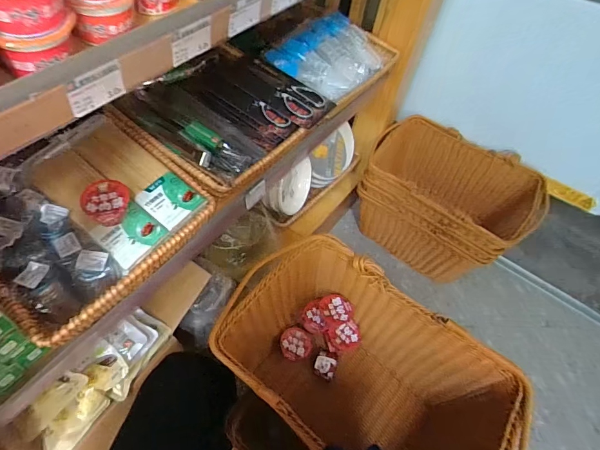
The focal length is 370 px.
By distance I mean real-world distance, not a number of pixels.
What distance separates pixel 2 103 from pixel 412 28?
100.4 centimetres

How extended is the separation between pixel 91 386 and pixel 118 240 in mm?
304

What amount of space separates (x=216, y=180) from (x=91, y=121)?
0.276 meters

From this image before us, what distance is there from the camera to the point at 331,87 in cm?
93.0

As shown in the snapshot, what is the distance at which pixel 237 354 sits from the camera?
0.699 metres

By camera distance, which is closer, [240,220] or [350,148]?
[240,220]

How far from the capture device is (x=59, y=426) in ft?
2.006

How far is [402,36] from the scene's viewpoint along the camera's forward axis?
105.2cm

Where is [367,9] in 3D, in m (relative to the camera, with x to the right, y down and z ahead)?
(0.189, -0.614, 1.093)

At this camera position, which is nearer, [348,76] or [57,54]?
[57,54]

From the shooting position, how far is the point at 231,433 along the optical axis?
785 mm

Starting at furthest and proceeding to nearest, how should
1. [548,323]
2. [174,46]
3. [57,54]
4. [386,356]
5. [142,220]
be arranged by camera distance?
[548,323] > [386,356] > [142,220] > [174,46] > [57,54]

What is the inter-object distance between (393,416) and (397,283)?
56.6 centimetres

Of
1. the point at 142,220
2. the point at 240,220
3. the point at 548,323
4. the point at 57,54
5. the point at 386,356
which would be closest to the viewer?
the point at 57,54

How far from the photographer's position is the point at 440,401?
832 millimetres

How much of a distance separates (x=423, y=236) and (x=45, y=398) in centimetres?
110.2

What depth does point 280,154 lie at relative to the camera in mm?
779

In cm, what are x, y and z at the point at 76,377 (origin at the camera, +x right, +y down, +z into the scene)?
(-40.6, 27.7, 64.0)

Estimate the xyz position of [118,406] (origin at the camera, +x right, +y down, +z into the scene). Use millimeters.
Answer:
(-347, 348, 684)

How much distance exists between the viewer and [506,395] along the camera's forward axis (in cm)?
70.5

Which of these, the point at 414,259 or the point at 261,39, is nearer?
the point at 261,39

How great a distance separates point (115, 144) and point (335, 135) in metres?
0.839

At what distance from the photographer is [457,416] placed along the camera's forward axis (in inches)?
32.28
